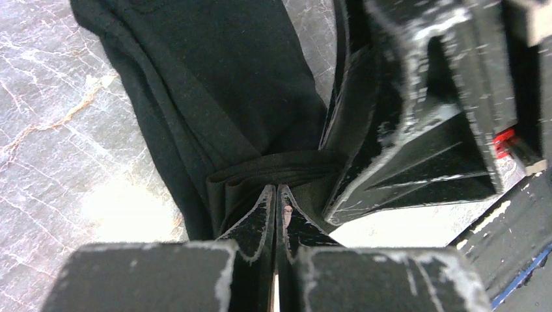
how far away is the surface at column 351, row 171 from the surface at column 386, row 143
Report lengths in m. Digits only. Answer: 0.029
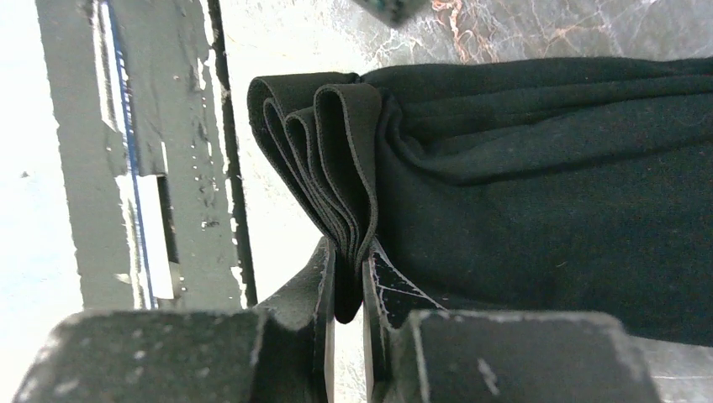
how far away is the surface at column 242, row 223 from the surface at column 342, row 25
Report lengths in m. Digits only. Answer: 0.107
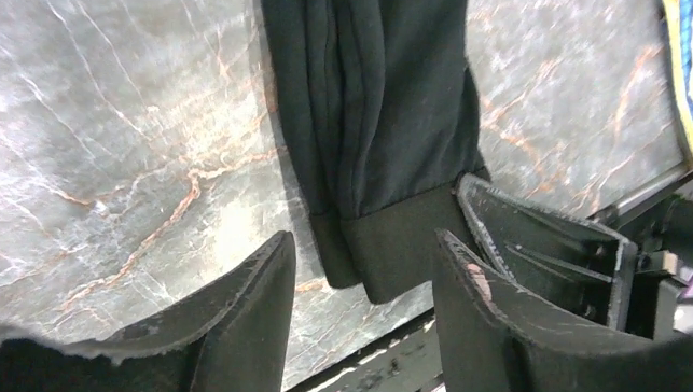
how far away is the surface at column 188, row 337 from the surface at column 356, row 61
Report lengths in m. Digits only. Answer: 0.146
